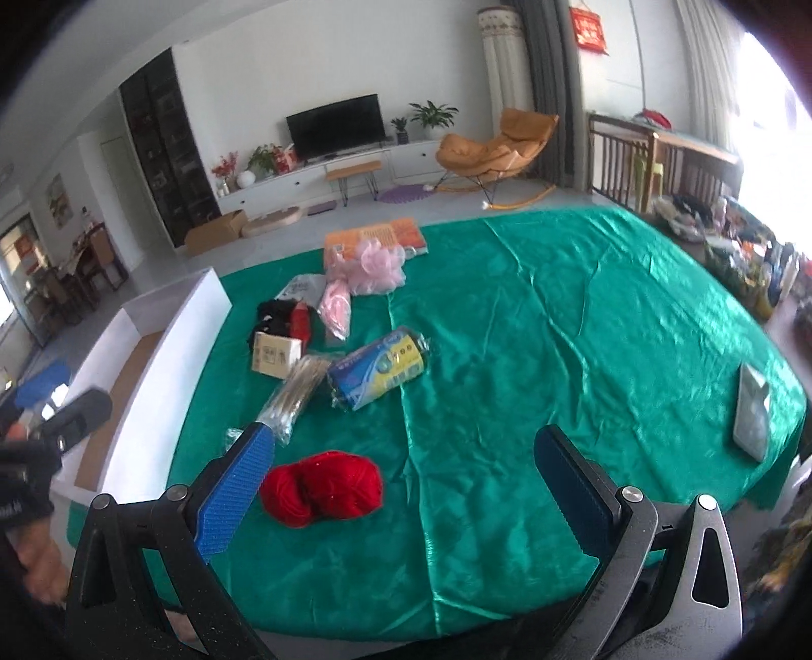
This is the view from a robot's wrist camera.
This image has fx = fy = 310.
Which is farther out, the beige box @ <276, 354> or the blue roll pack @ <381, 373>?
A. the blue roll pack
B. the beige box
B

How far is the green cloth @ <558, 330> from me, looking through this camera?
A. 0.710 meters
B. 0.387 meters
B

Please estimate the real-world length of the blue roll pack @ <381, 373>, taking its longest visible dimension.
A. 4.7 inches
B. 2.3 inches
A

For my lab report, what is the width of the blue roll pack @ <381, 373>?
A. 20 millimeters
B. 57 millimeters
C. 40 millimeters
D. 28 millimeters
B

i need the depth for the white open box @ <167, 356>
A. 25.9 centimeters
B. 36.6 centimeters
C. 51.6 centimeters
B

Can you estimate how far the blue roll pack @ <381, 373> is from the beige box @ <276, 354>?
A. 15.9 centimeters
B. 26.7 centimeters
A

